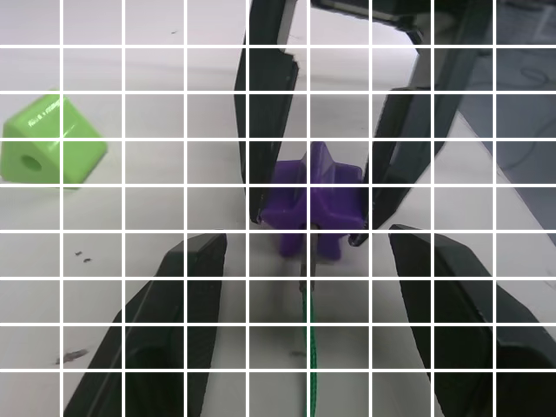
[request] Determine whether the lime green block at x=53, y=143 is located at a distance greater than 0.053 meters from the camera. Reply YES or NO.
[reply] YES
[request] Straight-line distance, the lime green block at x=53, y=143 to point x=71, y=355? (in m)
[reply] Looks like 0.082 meters.
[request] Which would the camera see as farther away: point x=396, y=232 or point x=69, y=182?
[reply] Point x=69, y=182 lies farther out.
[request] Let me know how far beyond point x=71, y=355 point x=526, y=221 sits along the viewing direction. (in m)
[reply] Around 0.050 meters, I think.
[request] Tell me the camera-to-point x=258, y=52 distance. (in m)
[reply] Somewhere near 0.093 meters.
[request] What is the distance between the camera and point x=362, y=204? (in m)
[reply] About 0.105 meters from the camera.
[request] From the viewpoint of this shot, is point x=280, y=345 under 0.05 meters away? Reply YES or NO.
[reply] NO
